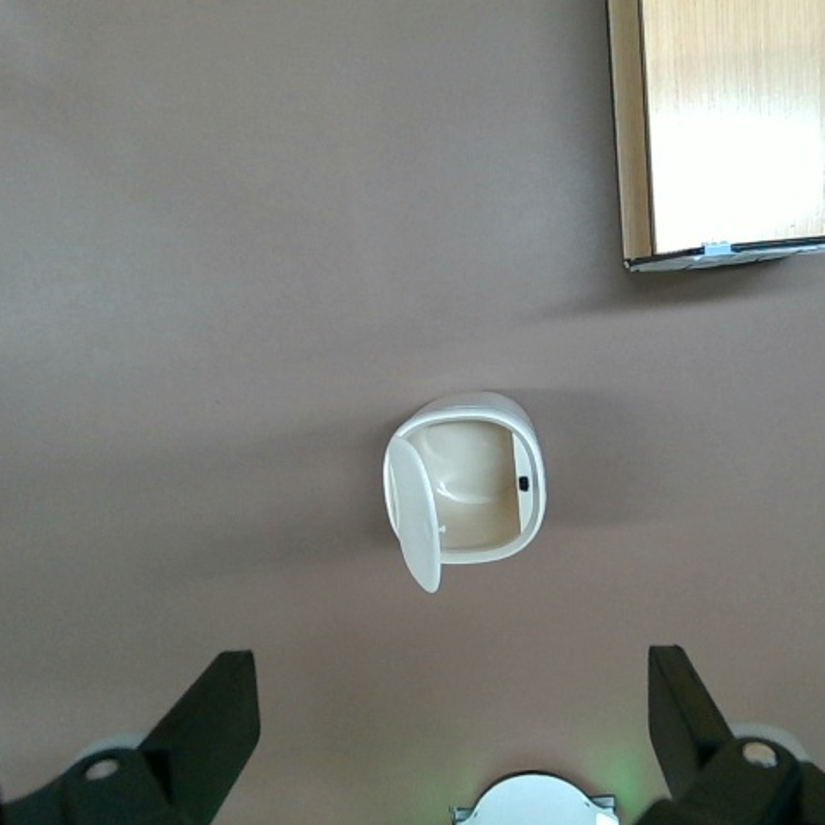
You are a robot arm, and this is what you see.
how wide the trash can located at (x=464, y=482) is, in cm? about 14.0 centimetres
